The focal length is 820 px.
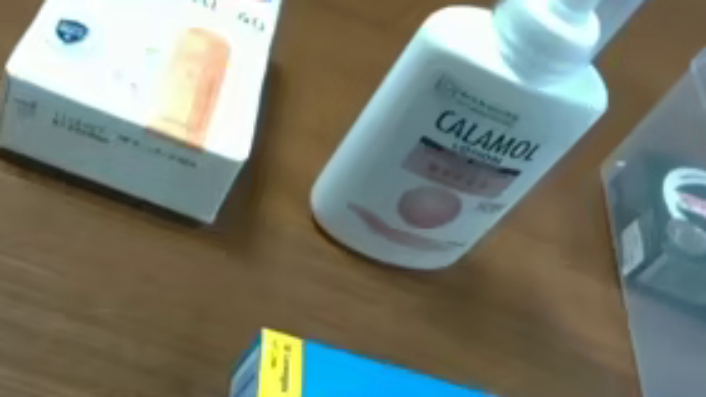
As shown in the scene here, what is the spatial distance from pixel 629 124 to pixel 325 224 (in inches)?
8.60

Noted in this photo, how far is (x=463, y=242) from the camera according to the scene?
30.0 centimetres

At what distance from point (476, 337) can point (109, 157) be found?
14.7 cm

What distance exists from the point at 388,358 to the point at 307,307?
0.032 meters

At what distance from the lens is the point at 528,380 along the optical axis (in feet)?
0.997

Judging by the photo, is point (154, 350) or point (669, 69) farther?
point (669, 69)

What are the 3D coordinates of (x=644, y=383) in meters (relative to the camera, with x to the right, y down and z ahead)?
(0.108, 0.070, 0.325)

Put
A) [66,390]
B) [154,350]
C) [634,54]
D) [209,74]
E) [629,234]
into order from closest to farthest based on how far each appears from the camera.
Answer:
[66,390]
[154,350]
[209,74]
[629,234]
[634,54]

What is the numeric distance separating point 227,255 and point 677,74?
1.126ft

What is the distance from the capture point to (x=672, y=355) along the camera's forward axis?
1.038ft

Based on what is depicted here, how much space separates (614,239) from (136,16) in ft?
0.741

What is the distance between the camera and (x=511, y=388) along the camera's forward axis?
29.8 centimetres

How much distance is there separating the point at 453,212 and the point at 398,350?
51 mm

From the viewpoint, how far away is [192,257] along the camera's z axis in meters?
0.271

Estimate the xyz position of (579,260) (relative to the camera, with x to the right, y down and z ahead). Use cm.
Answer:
(9.3, 2.6, 36.1)

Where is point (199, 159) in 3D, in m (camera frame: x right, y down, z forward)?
(-0.049, -0.012, 0.254)

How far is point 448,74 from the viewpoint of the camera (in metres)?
0.244

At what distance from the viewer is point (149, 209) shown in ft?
0.902

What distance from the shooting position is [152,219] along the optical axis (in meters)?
0.273

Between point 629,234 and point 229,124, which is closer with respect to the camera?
point 229,124

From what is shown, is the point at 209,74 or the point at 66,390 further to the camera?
the point at 209,74

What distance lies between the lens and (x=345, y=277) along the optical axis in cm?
29.6

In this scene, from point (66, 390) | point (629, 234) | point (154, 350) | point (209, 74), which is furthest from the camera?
point (629, 234)
